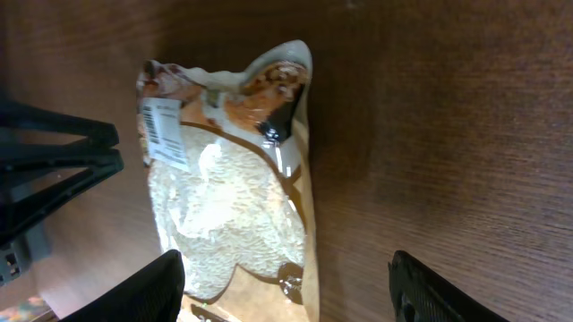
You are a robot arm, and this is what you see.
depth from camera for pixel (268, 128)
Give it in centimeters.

I'd say 11.8 centimeters.

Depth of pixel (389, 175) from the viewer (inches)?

Depth: 4.6 inches.

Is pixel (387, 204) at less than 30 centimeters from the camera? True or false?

True.

